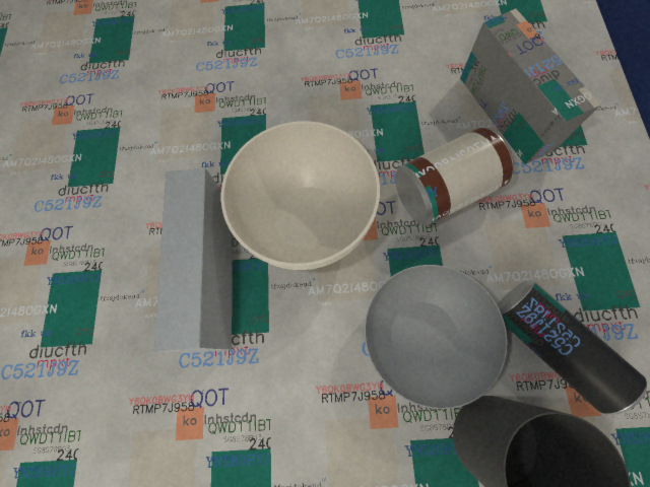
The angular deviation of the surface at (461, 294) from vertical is 39 degrees.
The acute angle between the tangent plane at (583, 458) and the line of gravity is 0 degrees.
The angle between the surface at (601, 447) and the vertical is 0 degrees.
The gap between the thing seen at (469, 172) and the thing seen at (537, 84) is 5.3 centimeters.
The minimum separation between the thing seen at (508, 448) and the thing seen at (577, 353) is 4.8 centimeters.
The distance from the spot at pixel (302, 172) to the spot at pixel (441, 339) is 25.2 centimeters.
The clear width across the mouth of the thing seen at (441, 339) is 13.4 centimeters.
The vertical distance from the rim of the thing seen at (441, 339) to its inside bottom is 4.7 centimeters.
